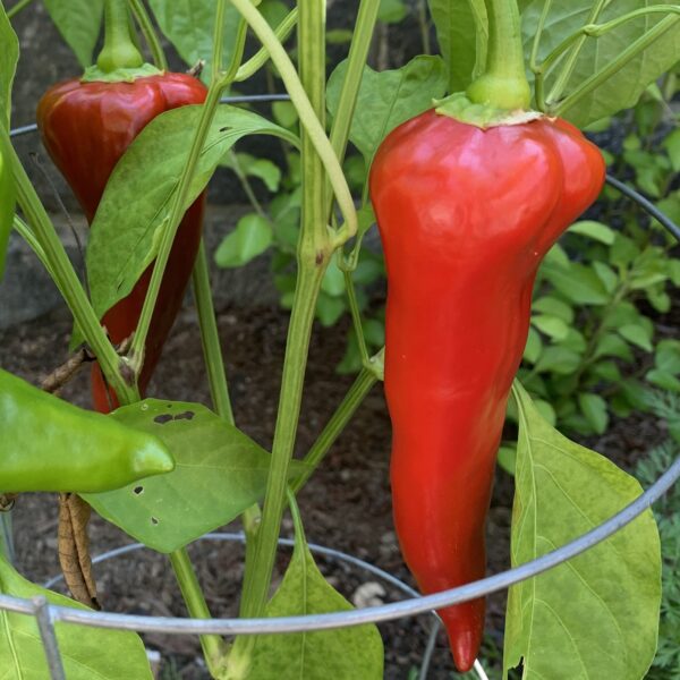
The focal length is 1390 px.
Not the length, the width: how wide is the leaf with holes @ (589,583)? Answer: Just about 4.7 centimeters.
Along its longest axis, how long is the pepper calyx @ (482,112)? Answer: Around 3.0 centimeters long.
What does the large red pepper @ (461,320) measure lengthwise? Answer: Looks like 15.3 centimeters.
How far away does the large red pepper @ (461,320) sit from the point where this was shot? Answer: The depth is 40.0 centimeters.
